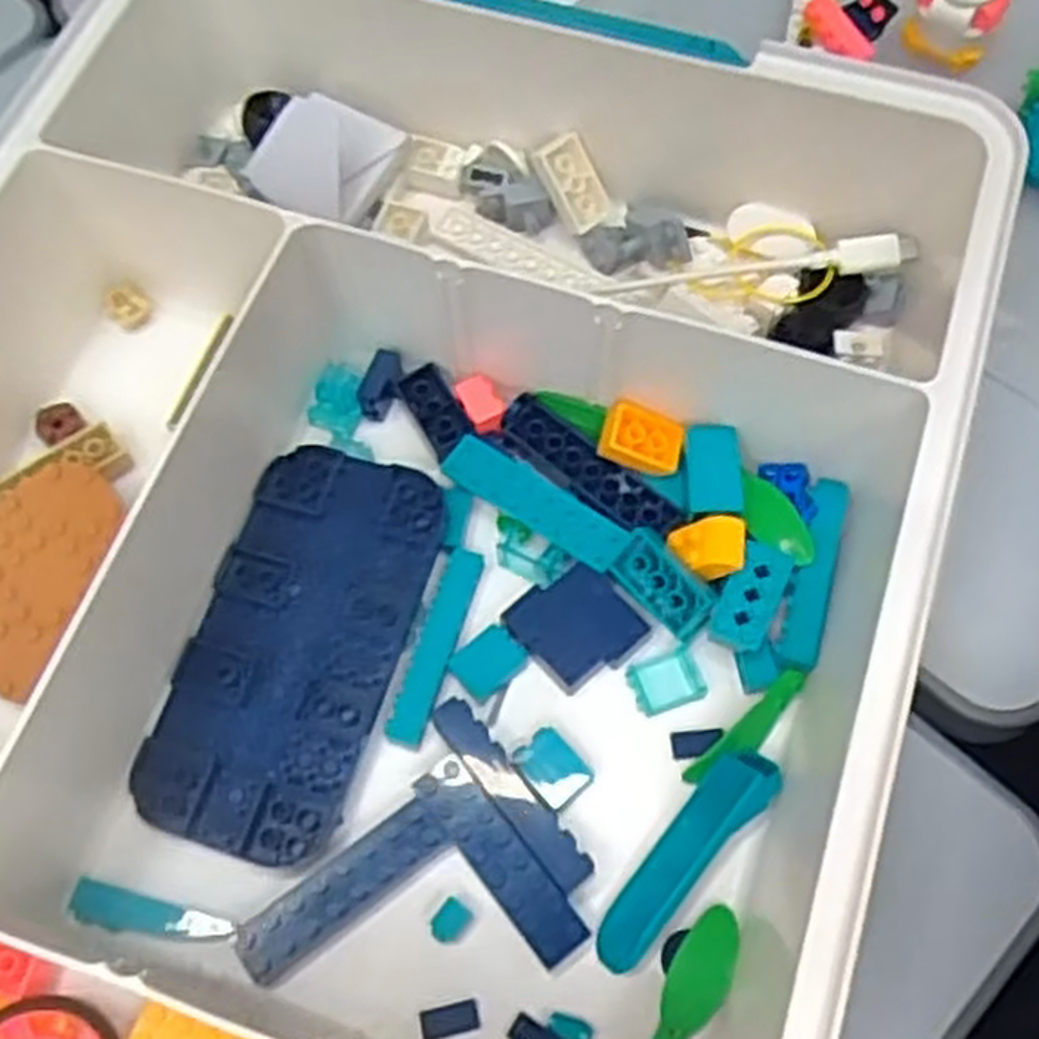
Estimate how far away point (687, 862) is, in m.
0.298
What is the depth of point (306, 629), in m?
0.328
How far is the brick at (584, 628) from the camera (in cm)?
33.5
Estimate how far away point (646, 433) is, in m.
0.347
